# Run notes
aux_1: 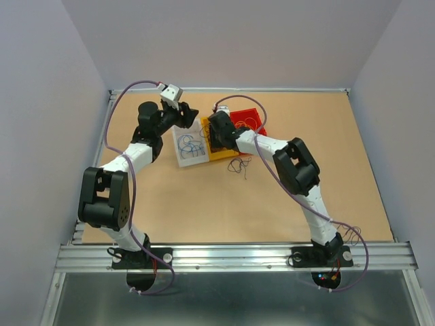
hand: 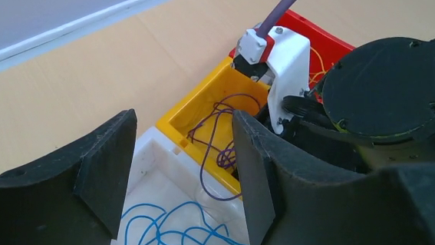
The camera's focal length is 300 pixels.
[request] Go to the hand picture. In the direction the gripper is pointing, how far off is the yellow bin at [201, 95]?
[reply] 10.9 cm.
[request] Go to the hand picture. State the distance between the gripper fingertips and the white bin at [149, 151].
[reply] 15.4 cm.
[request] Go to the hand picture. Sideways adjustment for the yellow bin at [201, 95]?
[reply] 1.2 cm right.
